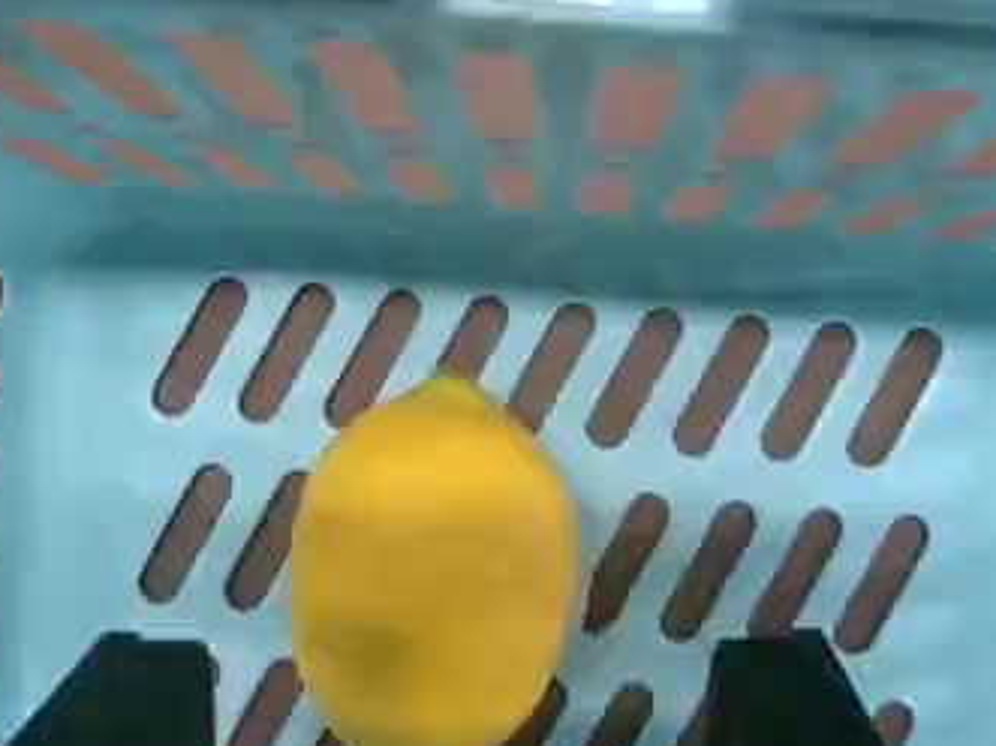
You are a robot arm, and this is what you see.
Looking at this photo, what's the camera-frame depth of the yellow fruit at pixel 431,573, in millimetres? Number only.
234

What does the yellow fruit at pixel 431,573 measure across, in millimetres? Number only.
71

